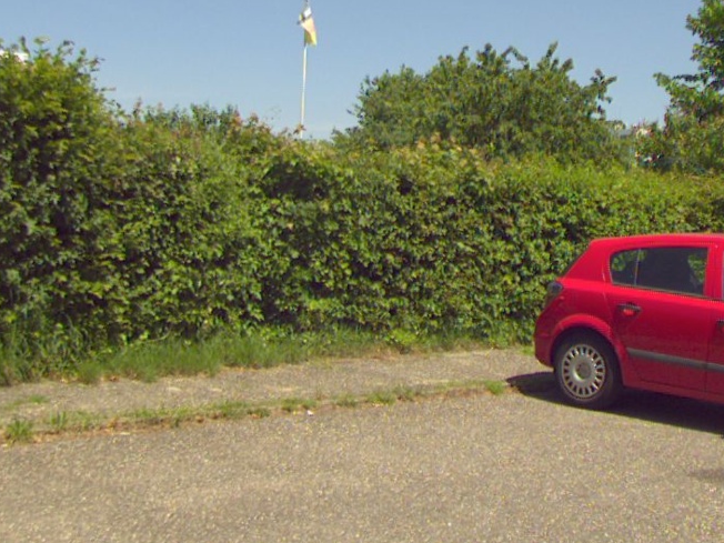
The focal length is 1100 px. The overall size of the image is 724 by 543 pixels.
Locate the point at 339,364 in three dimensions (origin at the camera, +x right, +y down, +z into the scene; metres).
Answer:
(-0.21, 0.80, 9.92)

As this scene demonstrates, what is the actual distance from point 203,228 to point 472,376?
8.54 feet

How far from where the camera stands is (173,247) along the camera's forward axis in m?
9.23

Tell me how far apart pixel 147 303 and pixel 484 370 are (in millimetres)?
3156

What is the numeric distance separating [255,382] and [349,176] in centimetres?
251

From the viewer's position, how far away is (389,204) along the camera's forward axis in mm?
10999

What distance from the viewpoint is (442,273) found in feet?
37.9

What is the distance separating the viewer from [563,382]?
9281 mm

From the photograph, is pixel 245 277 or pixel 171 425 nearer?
pixel 171 425

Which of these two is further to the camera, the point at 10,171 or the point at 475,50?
the point at 475,50

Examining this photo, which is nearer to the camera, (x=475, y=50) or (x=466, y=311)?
(x=466, y=311)

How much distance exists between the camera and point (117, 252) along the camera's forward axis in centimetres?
889

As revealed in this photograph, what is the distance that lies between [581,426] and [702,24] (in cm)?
3187

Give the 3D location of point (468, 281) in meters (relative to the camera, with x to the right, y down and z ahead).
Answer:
(1.10, 0.10, 11.62)

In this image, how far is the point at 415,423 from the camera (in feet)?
25.9

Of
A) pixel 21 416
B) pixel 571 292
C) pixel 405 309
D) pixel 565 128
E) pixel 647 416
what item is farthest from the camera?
pixel 565 128

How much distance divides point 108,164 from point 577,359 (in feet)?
13.4

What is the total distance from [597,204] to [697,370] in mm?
4861

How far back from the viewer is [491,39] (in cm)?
2912

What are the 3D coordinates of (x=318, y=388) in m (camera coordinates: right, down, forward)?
(-0.35, 0.87, 8.56)

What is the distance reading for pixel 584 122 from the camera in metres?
30.0

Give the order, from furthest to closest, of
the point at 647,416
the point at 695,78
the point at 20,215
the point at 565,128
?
the point at 695,78 > the point at 565,128 > the point at 647,416 > the point at 20,215

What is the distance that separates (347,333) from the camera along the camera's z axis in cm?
1059
